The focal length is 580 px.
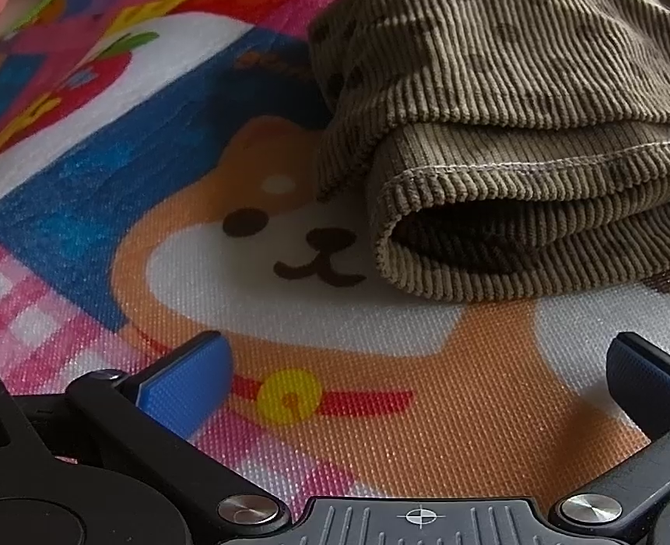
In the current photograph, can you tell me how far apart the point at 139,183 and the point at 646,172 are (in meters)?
0.186

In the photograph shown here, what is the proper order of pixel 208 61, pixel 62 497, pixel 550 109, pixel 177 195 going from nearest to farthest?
pixel 62 497
pixel 550 109
pixel 177 195
pixel 208 61

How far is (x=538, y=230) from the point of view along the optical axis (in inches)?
6.50

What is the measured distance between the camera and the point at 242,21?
323 millimetres

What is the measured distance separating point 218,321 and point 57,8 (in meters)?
0.635

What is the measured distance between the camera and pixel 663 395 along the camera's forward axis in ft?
0.332

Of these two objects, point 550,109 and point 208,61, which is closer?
point 550,109

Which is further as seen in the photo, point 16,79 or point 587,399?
point 16,79

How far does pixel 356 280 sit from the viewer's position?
7.12 inches

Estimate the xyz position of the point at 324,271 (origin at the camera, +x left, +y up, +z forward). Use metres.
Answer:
(0.003, 0.000, 0.185)

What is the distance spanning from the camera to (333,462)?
13.8 centimetres

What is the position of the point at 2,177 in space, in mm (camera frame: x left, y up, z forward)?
(157, 38, 239)

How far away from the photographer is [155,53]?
1.011 feet

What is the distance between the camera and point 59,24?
1.689 ft

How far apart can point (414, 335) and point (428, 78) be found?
3.01 inches

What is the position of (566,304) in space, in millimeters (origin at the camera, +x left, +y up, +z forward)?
(-69, -11, 165)

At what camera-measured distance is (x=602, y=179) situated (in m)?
0.160

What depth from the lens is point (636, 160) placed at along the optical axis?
0.157 meters

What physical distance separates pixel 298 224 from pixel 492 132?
0.244 feet

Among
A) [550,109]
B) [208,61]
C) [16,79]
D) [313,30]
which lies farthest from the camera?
[16,79]

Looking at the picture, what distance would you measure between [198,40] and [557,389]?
0.891 feet

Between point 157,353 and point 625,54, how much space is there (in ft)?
0.613

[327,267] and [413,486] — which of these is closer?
[413,486]
